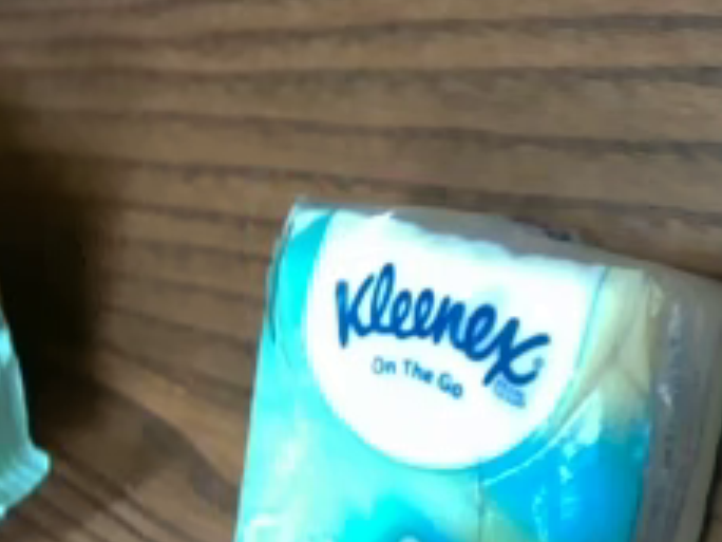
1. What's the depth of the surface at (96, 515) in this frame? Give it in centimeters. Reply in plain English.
18.8 centimetres or so.
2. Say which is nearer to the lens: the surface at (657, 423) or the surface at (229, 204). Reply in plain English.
the surface at (657, 423)
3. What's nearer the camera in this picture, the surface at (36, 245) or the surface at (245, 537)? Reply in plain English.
The surface at (245, 537).
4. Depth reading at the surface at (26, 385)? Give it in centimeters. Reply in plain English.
The surface at (26, 385) sits about 20.1 centimetres away.
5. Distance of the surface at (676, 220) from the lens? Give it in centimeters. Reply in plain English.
Roughly 12.1 centimetres.
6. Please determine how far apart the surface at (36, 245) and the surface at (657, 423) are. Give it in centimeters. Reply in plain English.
Just about 13.4 centimetres.
